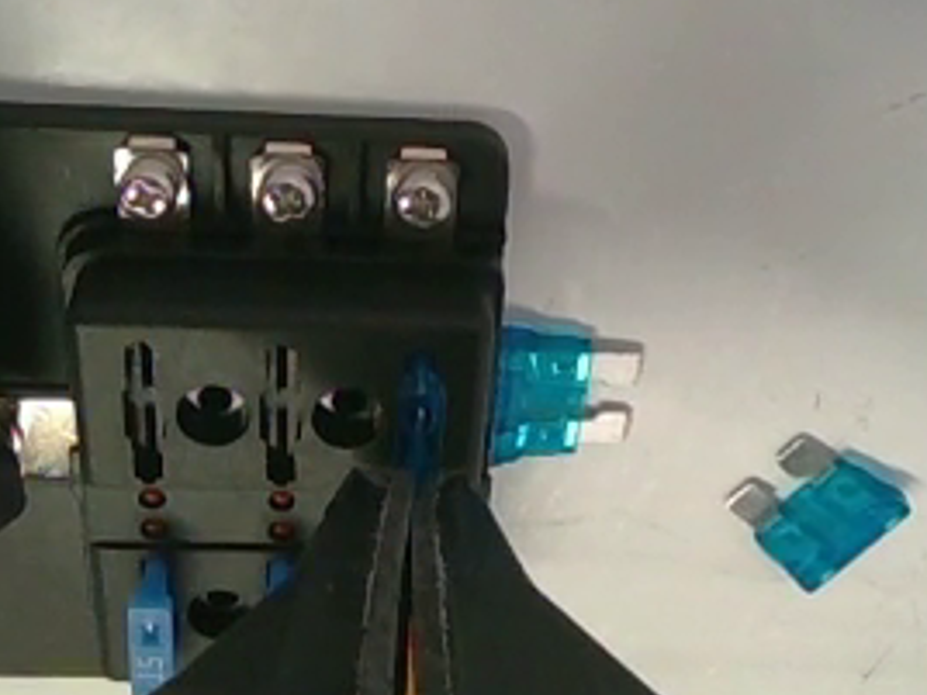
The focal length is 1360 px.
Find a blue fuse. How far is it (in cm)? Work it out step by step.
Pixel: (845, 506)
Endpoints: (765, 551), (861, 468)
Span in pixels = √((861 − 765)² + (551 − 468)²) = 127 px
Actual span ≈ 1.7 cm
Depth = focal length × actual span / span in pixels = 1360 × 1.7 / 127 = 18.2 cm
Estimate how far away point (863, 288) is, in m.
0.168
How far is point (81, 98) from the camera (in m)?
0.153
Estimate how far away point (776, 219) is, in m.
0.163
